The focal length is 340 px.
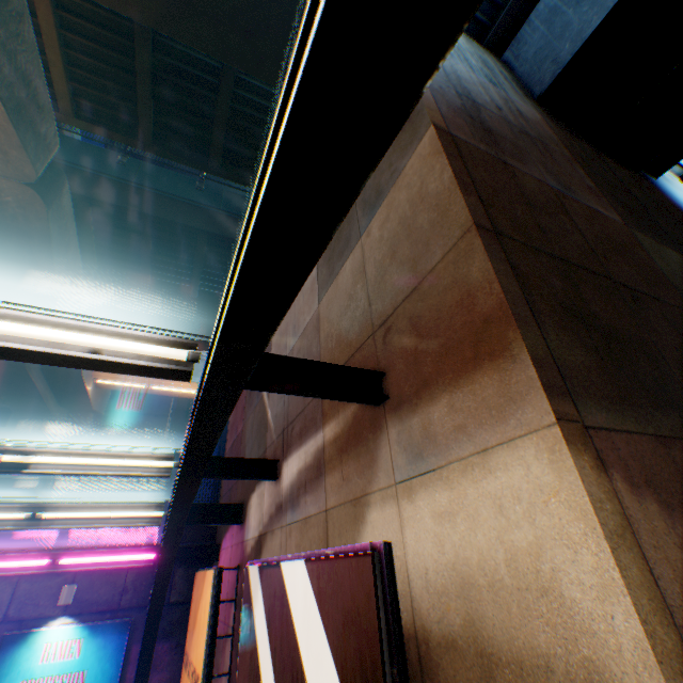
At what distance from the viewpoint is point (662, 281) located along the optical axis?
392cm

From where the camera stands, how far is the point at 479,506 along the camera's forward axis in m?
2.04

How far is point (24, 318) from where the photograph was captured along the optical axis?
224cm

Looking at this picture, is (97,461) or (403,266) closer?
(403,266)

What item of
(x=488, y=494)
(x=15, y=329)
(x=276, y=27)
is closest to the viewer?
(x=488, y=494)

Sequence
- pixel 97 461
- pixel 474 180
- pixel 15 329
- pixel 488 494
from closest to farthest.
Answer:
pixel 488 494 < pixel 15 329 < pixel 474 180 < pixel 97 461

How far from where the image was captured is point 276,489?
5.85 m

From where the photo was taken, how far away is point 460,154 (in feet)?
10.6

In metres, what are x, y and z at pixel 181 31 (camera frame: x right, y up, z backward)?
(-2.93, 5.70, -6.28)

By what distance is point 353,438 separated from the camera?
3.64 meters

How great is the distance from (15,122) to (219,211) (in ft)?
19.4

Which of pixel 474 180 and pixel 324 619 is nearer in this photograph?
pixel 324 619

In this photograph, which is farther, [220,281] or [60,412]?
[60,412]

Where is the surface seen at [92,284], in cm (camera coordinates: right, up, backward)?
(-924, 212, -1266)

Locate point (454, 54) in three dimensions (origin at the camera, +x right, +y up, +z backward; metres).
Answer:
(1.90, 4.83, -5.75)

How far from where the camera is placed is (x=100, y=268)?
1305 cm

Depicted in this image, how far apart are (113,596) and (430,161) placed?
1253 cm

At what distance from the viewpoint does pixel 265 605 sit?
2625 mm

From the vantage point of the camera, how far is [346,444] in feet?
12.4

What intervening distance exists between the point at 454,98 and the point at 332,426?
4313 mm

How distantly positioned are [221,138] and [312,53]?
10.2m

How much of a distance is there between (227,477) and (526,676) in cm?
490

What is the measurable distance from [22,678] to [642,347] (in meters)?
13.3
